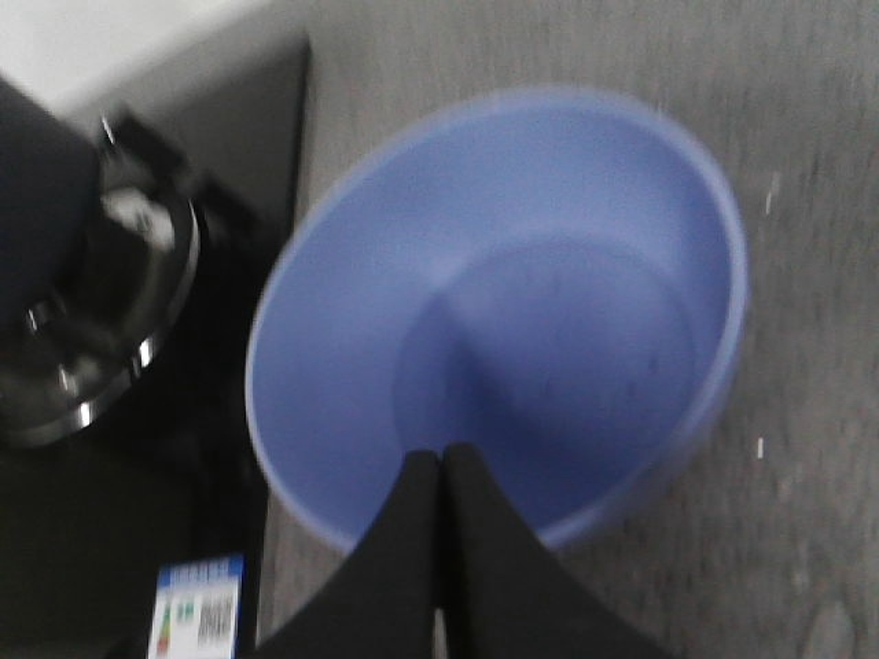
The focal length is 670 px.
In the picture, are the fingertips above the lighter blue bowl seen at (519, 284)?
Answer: No.
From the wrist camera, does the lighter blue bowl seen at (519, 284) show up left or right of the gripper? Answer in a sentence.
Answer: The lighter blue bowl seen at (519, 284) lies to the gripper's right.
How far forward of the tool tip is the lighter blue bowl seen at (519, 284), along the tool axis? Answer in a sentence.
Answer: The along-axis distance from the fingertips to the lighter blue bowl seen at (519, 284) works out to 14.5 cm.
